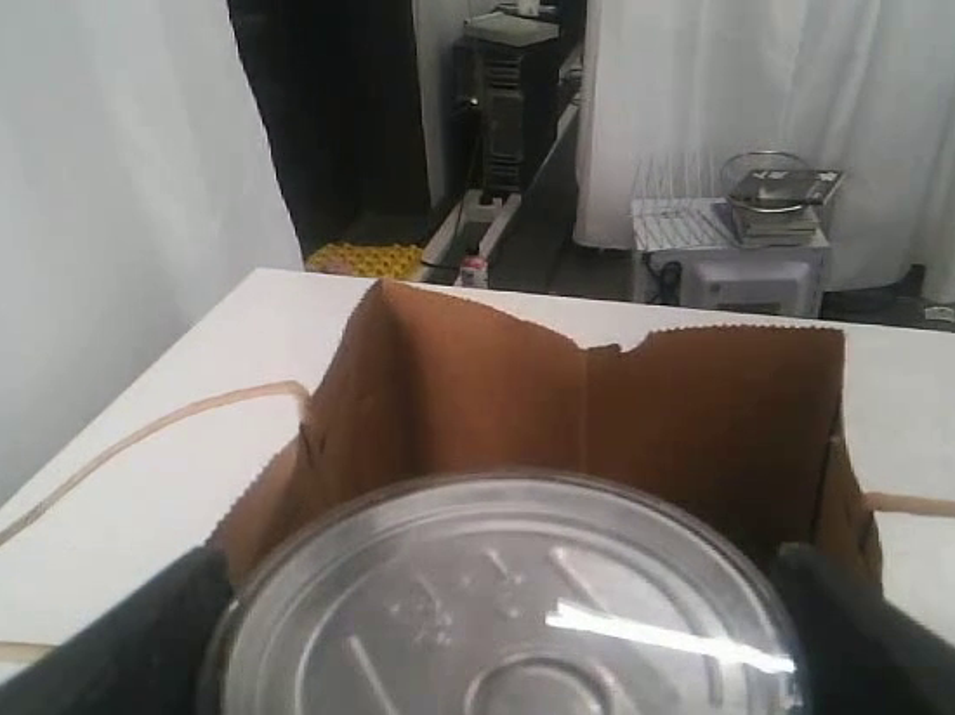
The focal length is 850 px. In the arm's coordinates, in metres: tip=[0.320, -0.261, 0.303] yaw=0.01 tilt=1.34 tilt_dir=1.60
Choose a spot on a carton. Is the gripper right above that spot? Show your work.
Carton: at (714, 420)
Spot straight below the gripper: below the picture
Error right in the picture ≈ 0.056 m
Error up in the picture ≈ 0.111 m
Picture right, in the arm's axes = (cos(yaw), sin(yaw)) = (cos(0.01), sin(0.01)) = (1.000, 0.010)
Picture up, in the arm's axes = (-sin(yaw), cos(yaw)) = (-0.010, 1.000)
Move = error right * picture right + error up * picture up = 0.056 * (1.000, 0.010) + 0.111 * (-0.010, 1.000) = (0.055, 0.112) m
Goal = tip + move = (0.320, -0.261) + (0.055, 0.112) = (0.375, -0.149) m
Distance to move = sqrt(0.055^2 + 0.112^2) = 0.125 m
Lined up (within 0.02 m)? 0.125 >= 0.02, so no
